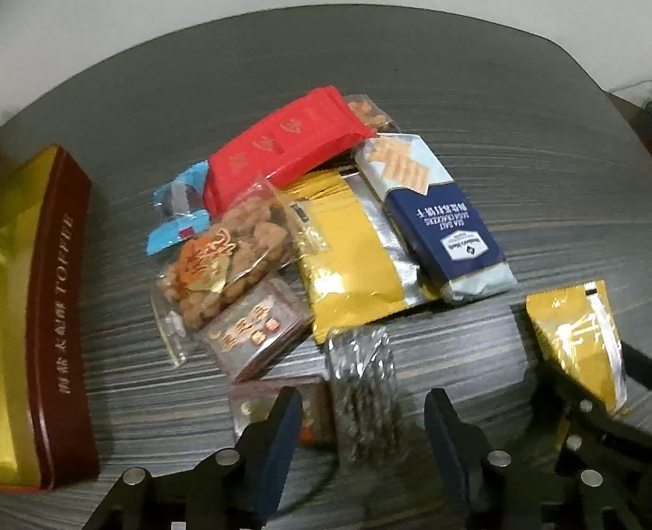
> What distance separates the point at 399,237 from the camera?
That's 19.2 cm.
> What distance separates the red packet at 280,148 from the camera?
That's 19.9 cm.
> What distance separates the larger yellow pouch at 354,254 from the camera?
That's 18.5 cm.
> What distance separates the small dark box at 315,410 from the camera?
That's 14.2 cm.
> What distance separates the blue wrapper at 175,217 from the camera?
That's 19.1 cm.
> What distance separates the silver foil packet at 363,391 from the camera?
That's 14.1 cm.
